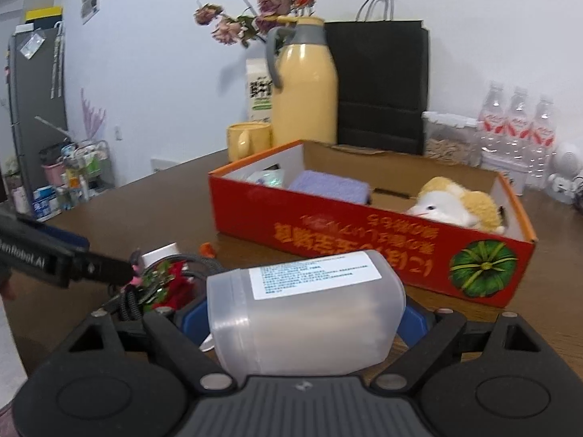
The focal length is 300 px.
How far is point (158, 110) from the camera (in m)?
1.17
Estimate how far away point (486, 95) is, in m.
0.55
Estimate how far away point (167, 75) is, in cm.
106.1
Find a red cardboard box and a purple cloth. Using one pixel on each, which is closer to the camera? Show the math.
Red cardboard box: pixel (436, 257), depth ≈ 23.5 cm
Purple cloth: pixel (312, 183), depth ≈ 38.9 cm
Depths: 23.5 < 38.9
Answer: red cardboard box
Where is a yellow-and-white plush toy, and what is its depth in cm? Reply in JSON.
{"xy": [443, 201], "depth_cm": 26.8}
